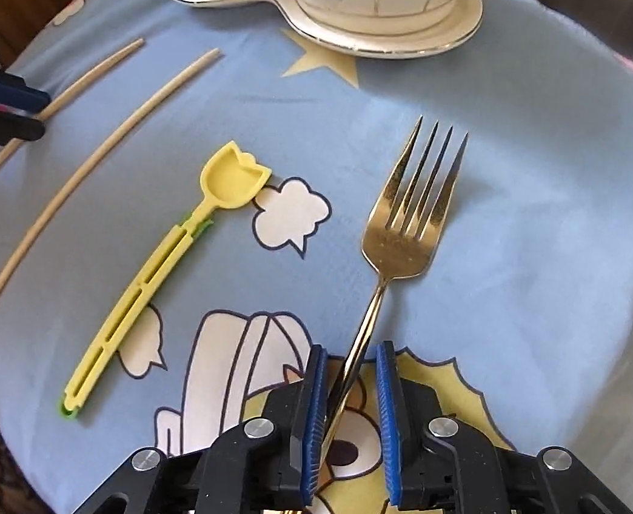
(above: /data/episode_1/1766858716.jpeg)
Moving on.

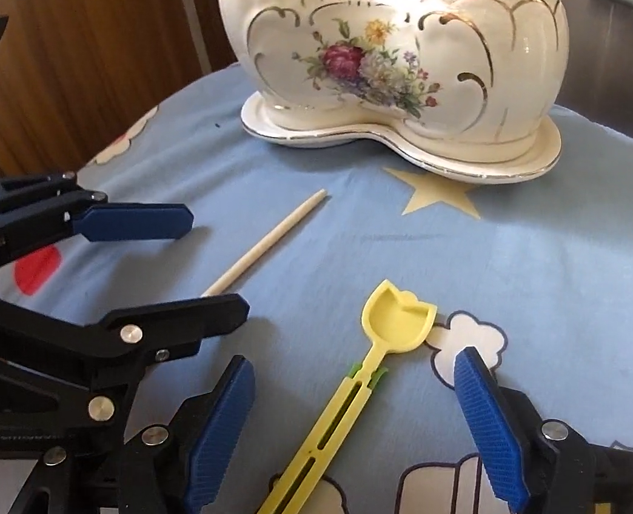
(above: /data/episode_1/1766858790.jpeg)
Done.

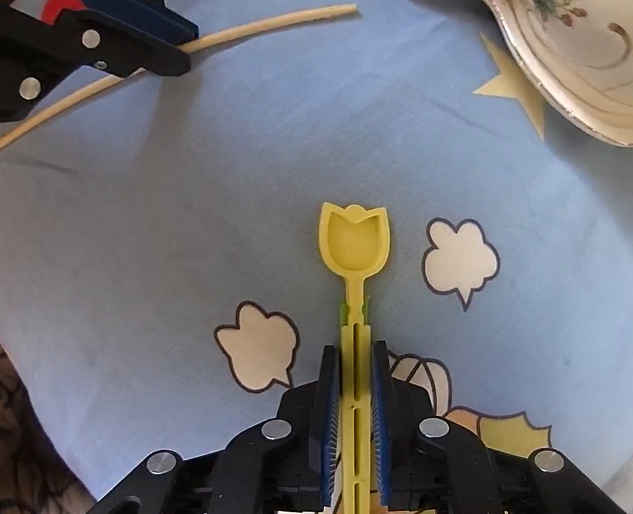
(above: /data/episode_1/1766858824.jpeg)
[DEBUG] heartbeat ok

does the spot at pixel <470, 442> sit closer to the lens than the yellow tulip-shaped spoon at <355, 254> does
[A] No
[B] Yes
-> B
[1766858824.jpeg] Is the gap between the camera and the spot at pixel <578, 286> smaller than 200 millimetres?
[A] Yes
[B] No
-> A
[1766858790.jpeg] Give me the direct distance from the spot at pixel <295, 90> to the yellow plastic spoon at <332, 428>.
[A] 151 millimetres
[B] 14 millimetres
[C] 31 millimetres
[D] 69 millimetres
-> A
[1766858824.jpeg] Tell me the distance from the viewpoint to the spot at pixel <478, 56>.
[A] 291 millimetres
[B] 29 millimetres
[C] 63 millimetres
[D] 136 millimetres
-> D
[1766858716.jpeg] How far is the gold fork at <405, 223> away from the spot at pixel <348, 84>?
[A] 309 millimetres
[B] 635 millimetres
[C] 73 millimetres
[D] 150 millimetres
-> C
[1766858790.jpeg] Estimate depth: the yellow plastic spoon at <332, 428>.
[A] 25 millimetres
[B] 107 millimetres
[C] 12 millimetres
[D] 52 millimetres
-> B
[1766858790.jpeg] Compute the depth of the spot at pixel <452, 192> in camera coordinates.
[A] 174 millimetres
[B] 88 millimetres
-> A
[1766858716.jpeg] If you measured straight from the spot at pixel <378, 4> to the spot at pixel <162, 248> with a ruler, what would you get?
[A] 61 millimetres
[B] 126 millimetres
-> B
